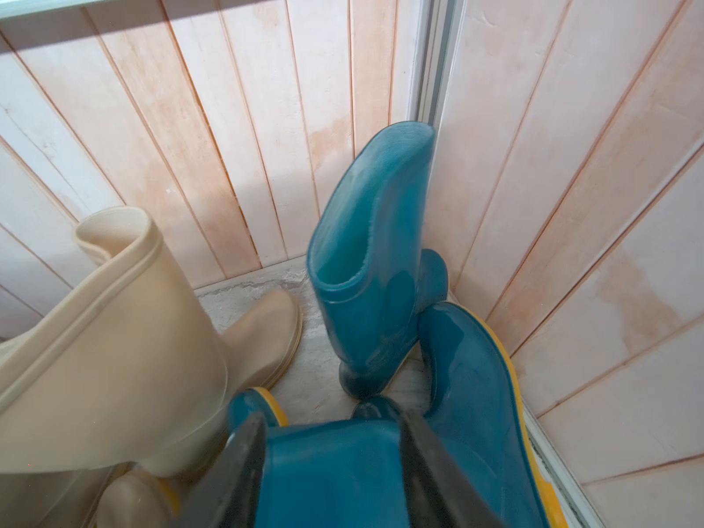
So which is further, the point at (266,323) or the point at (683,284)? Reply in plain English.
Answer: It's the point at (266,323).
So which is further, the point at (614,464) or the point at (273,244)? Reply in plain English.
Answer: It's the point at (273,244).
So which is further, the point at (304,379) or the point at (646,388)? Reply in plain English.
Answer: It's the point at (304,379).
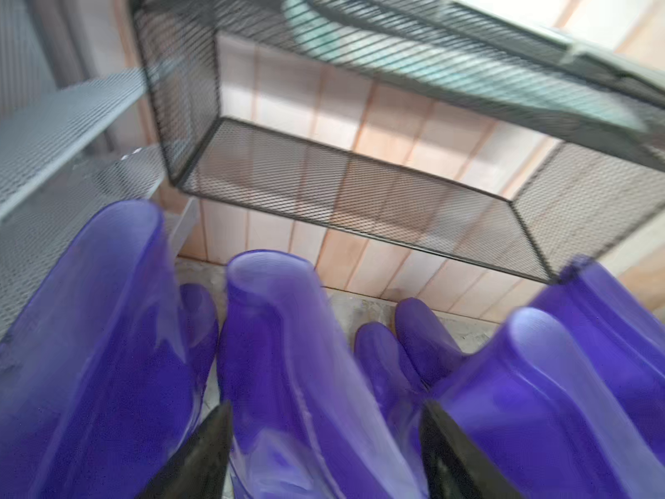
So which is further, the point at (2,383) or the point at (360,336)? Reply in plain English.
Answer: It's the point at (360,336).
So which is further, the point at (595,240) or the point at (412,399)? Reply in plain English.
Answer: It's the point at (595,240).
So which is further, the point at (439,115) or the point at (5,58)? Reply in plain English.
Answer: It's the point at (439,115).
